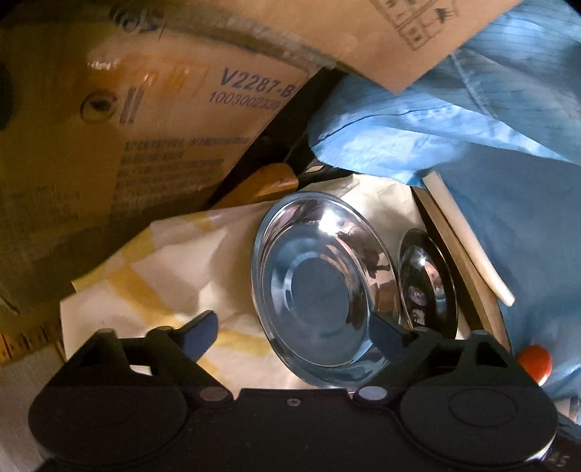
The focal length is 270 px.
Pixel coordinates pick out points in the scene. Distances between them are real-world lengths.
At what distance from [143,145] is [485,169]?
0.329m

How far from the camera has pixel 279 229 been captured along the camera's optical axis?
195mm

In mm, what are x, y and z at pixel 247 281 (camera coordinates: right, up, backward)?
(-32, -22, -184)

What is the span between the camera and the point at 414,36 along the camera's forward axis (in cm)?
7.1

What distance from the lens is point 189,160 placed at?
14.7cm

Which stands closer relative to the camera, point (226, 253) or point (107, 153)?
point (107, 153)

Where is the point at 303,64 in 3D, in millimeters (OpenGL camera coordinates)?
(5, 98, -120)

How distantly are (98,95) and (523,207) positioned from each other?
39.9 centimetres

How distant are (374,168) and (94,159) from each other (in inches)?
9.30

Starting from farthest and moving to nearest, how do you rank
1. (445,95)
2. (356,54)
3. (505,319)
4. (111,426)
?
(505,319)
(445,95)
(356,54)
(111,426)

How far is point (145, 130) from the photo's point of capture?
0.336 feet

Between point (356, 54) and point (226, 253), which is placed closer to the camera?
point (356, 54)

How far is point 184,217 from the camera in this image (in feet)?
0.537

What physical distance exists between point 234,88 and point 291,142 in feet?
0.384

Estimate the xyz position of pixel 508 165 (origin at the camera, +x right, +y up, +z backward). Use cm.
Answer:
(24.6, 9.7, -22.8)

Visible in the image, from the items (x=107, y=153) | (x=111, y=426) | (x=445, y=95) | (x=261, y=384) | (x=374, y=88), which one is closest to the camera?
(x=111, y=426)

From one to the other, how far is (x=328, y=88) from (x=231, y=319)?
6.98 inches

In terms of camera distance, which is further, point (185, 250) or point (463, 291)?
point (463, 291)

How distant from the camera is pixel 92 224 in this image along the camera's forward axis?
134 millimetres

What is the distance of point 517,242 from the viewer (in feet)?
0.896

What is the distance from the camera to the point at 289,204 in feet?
0.641

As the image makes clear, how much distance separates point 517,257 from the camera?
28.3cm
